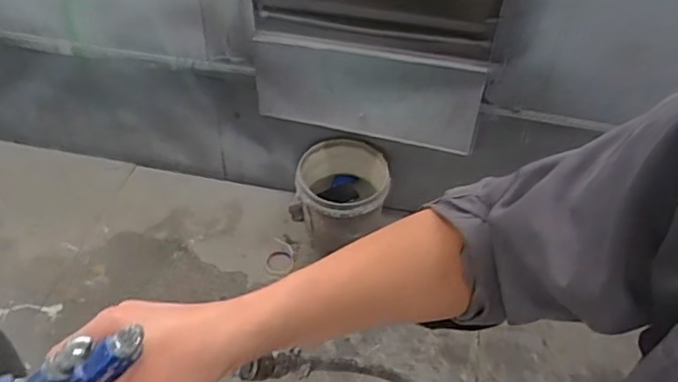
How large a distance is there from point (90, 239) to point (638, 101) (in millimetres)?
1718

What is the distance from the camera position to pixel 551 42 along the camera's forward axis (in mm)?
1544

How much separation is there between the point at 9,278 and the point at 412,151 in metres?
1.319

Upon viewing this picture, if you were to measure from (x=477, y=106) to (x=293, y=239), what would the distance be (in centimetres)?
75.8

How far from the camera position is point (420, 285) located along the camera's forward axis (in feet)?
1.434

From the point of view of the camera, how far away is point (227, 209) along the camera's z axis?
2064 mm

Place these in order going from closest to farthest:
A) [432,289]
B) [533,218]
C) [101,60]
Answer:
[533,218] → [432,289] → [101,60]

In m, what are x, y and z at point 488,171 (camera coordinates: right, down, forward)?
(0.521, -0.069, 2.072)

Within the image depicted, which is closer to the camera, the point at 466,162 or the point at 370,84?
the point at 370,84

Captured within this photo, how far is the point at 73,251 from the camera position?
1.873 meters

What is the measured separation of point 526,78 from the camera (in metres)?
1.612

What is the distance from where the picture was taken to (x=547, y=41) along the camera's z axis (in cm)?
153.4

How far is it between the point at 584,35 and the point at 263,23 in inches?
33.74

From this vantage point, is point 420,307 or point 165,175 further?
point 165,175

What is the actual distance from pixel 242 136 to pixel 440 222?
1.647 m

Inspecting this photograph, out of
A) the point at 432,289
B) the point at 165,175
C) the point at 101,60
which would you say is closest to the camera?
the point at 432,289

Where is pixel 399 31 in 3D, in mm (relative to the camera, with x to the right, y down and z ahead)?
(159, -423, 1572)

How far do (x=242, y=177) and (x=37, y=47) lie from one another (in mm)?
807

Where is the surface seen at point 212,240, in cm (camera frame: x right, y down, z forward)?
(-41.4, 16.2, 194.3)

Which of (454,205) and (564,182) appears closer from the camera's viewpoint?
(564,182)

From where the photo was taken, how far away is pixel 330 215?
1702 mm

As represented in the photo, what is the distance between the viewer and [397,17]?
5.091ft

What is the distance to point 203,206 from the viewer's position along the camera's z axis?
2.054 metres
